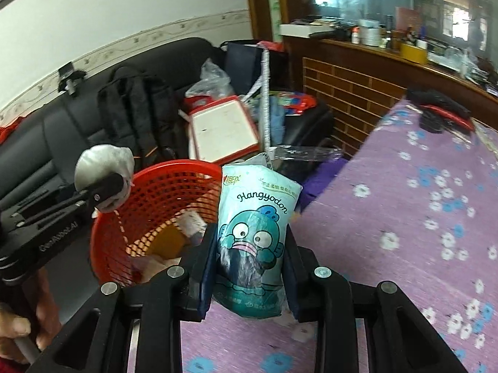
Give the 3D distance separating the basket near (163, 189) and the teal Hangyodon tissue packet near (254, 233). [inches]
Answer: roughly 10.4 inches
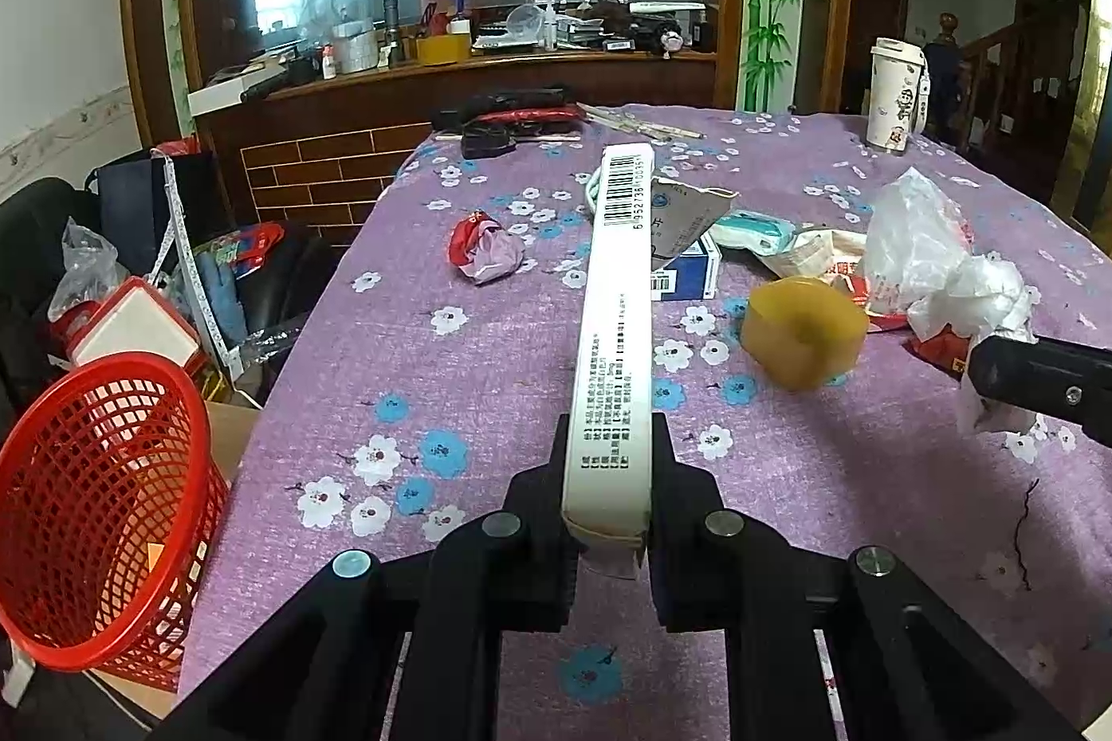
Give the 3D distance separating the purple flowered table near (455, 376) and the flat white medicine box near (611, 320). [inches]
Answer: roughly 7.1 inches
